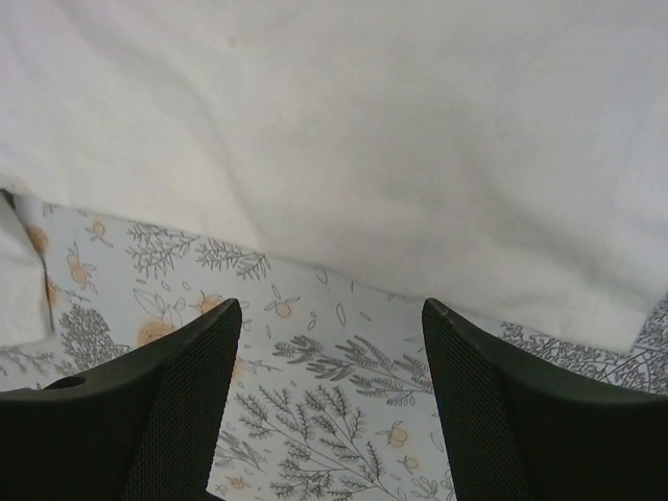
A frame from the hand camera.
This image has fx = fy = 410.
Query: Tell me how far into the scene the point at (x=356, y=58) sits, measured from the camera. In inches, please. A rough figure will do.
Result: 7 inches.
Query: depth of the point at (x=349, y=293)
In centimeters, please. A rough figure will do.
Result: 22 centimeters.
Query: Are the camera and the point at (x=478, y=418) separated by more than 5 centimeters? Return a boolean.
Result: True
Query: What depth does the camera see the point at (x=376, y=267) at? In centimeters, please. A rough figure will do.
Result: 21 centimeters.
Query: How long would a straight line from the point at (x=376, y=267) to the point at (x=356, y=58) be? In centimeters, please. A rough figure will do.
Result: 10 centimeters.
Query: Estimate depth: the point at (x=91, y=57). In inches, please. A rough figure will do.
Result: 9 inches.
